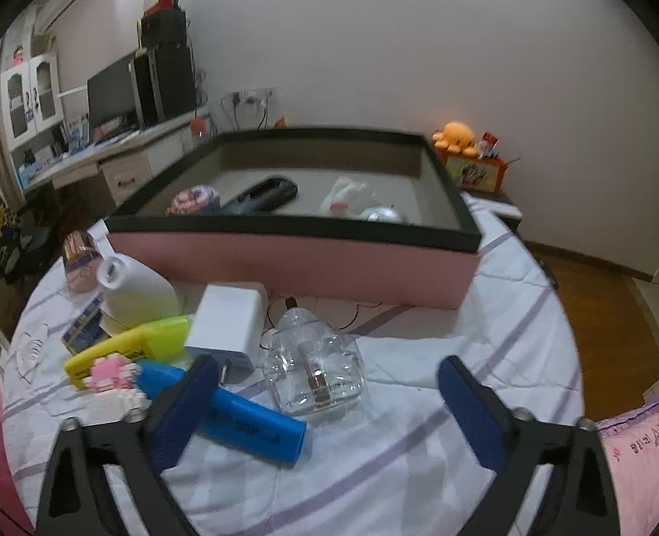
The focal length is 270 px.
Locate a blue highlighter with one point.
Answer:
(244, 416)

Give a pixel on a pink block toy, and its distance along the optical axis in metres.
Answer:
(112, 375), 0.100 metres

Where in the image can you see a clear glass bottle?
(313, 369)

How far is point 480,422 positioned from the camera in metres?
0.065

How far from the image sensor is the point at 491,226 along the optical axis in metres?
0.241

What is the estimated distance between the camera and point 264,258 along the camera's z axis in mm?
161

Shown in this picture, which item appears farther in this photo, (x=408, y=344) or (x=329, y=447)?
(x=408, y=344)

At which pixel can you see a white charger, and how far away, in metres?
[227, 322], 0.138 metres

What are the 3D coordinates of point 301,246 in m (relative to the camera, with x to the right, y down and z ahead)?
(-0.015, -0.012, 0.151)

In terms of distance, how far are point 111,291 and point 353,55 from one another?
48.93 inches

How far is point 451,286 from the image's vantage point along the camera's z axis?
15.2 cm

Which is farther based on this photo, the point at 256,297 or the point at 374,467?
the point at 256,297

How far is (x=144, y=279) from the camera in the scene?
0.138 metres

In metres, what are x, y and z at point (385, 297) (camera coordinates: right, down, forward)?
(0.035, 0.018, 0.166)

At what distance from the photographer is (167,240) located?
16.3 cm

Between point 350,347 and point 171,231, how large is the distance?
136mm

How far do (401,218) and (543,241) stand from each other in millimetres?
1723

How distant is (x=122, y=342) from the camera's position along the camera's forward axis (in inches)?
4.77

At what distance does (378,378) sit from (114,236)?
22.0 centimetres

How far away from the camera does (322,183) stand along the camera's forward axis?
0.300 m

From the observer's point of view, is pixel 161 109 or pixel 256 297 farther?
pixel 161 109
